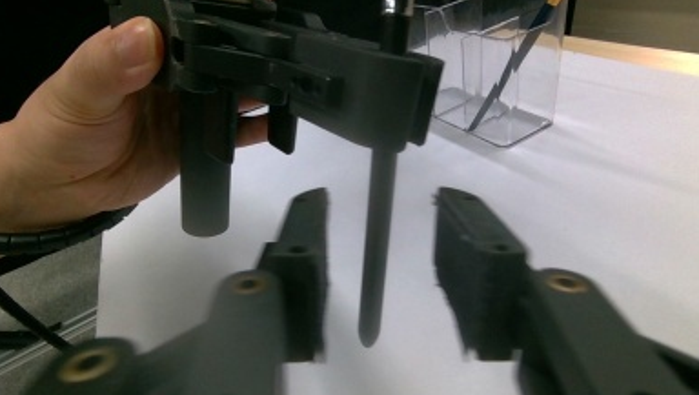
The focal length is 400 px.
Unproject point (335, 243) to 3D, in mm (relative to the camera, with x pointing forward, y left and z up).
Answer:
(263, 9, -30)

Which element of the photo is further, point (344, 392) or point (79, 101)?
point (344, 392)

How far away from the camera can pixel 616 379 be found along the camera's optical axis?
1.91 inches

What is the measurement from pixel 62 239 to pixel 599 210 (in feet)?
0.954

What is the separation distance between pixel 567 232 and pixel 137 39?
0.755 feet

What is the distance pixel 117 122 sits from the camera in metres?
0.161

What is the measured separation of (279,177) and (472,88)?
0.575 ft

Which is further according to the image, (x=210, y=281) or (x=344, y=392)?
(x=210, y=281)

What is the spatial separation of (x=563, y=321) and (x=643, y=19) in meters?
1.608

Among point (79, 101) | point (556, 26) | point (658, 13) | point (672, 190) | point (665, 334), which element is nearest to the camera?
point (79, 101)

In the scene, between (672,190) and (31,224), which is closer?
(31,224)

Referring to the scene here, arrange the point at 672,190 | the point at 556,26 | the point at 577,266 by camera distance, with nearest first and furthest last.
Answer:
the point at 577,266, the point at 672,190, the point at 556,26

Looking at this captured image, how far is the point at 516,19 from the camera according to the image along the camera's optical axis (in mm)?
301

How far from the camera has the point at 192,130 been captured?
0.595ft

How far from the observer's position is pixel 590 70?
1.253 ft

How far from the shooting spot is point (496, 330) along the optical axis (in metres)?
0.075

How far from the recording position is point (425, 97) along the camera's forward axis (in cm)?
10.5

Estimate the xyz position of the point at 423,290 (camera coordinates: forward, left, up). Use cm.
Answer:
(21.7, -4.0, -5.1)

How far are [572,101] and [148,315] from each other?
37.1 cm

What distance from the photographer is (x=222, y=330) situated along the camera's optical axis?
0.061 metres

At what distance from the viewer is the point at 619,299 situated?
18.8 cm

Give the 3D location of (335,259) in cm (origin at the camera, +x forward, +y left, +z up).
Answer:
(25.1, 0.9, -3.9)

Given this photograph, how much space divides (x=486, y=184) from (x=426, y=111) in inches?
7.40
